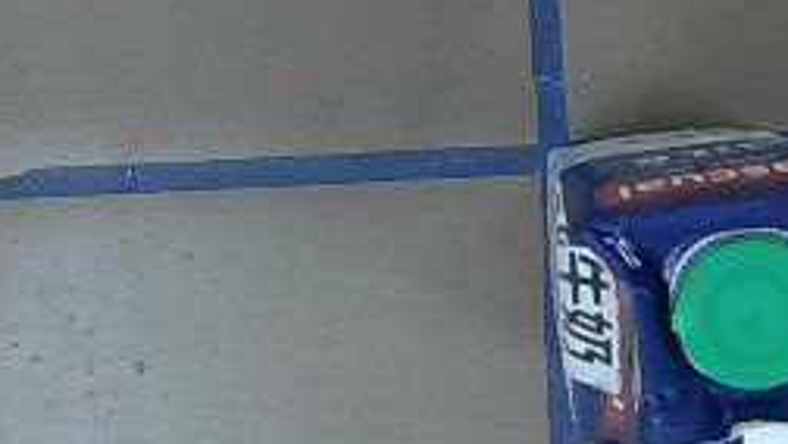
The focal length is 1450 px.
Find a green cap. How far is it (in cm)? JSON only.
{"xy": [758, 307], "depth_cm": 29.2}
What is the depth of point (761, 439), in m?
0.301
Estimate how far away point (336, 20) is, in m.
0.479
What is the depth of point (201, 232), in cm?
48.9
